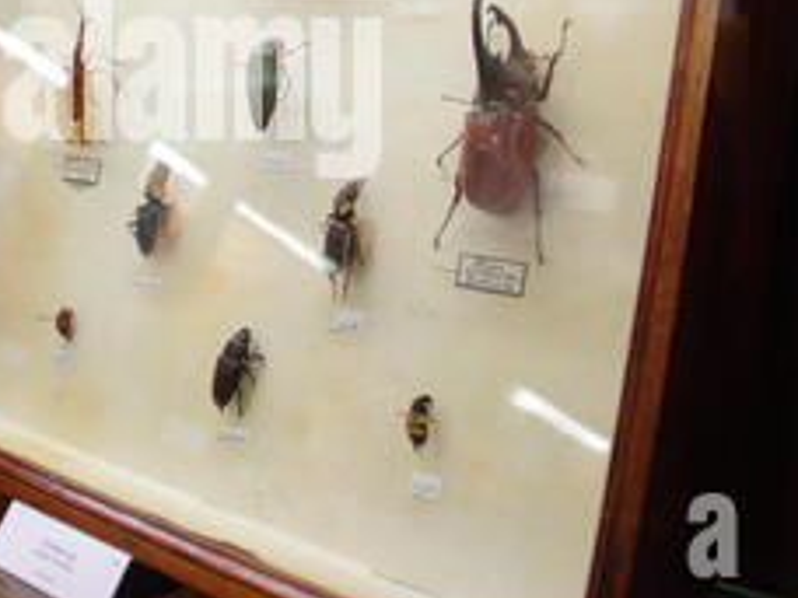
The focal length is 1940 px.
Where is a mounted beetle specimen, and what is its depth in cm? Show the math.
Location: (505, 124)
Endpoints: (509, 15), (537, 260)
Size in pixels = √((537 − 509)² + (260 − 15)²) = 247 px
Real size ≈ 10.3 cm
Distance = focal length × real size ÷ size in pixels = 1940 × 10.3 ÷ 247 = 80.9 cm
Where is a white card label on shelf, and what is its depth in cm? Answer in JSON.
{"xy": [57, 561], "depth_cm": 87.6}
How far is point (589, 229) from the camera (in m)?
0.78
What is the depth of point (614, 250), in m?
0.77
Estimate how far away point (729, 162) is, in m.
0.75
